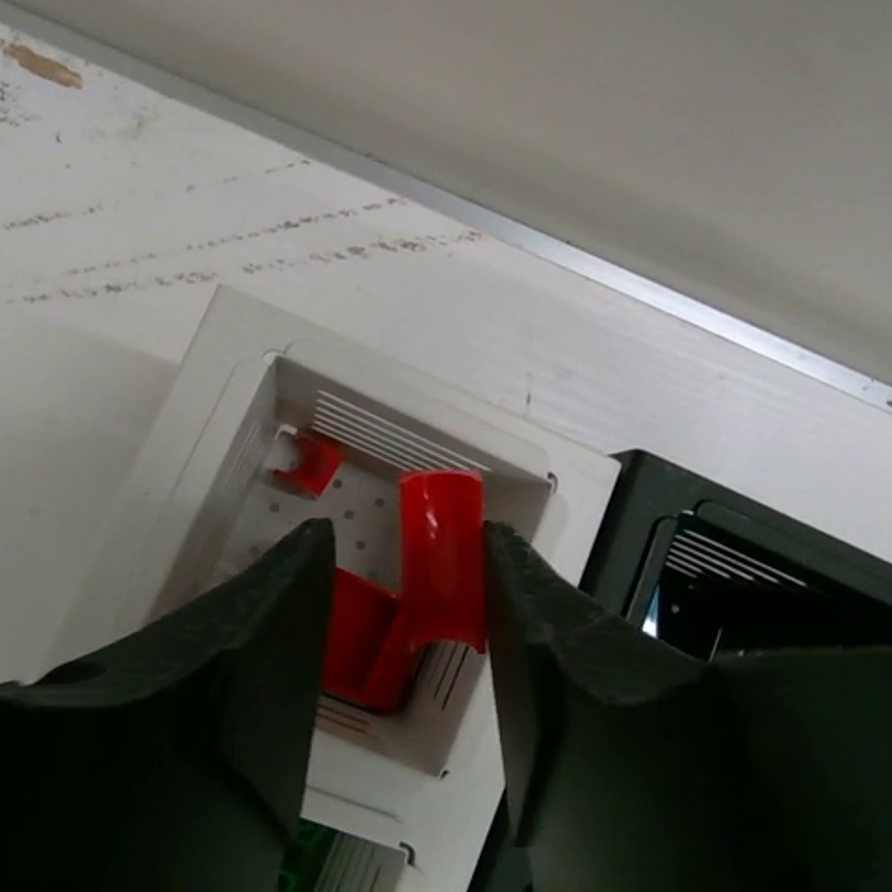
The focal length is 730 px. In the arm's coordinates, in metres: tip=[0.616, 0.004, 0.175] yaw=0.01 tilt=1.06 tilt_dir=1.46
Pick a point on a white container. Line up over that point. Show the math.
White container: at (411, 781)
Going straight down, the gripper lands at: (402, 535)
Gap right in the image ≈ 0.005 m
Gap up in the image ≈ -0.054 m
Image right, in the arm's axes = (cos(yaw), sin(yaw)) = (cos(0.01), sin(0.01)) = (1.000, 0.010)
Image up, in the arm's axes = (-sin(yaw), cos(yaw)) = (-0.010, 1.000)
Move = gap right × image right + gap up × image up = 0.005 × (1.000, 0.010) + (-0.054) × (-0.010, 1.000) = (0.006, -0.054) m
Goal = tip + move = (0.616, 0.004) + (0.006, -0.054) = (0.622, -0.050) m
Length of the move = √(0.006² + (-0.054)²) = 0.054 m
Lined up before moving (within 0.02 m)? 0.054 ≥ 0.02, so no
